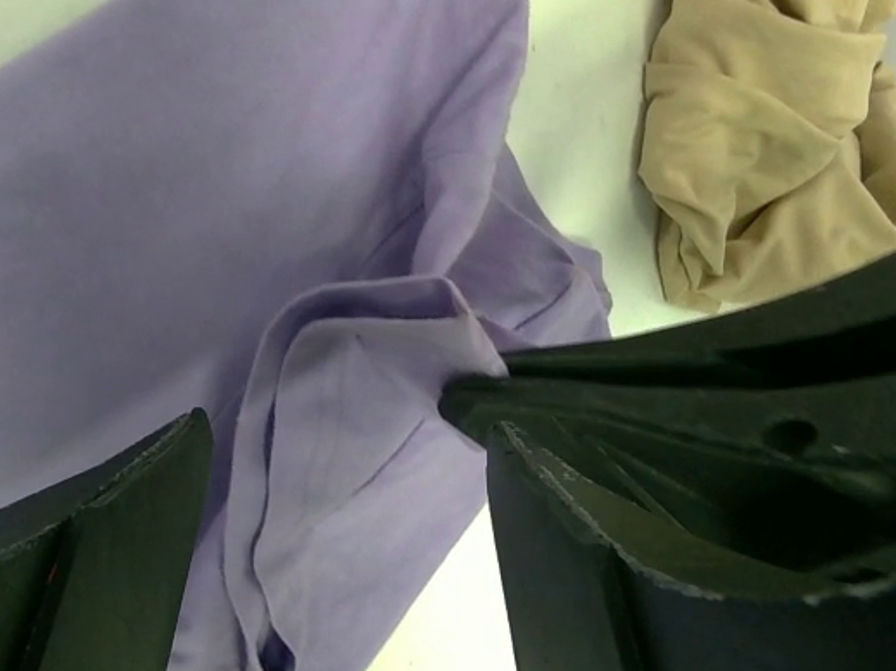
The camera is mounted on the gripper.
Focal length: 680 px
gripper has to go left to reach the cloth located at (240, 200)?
Yes
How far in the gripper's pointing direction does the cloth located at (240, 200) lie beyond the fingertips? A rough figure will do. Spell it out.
Three inches
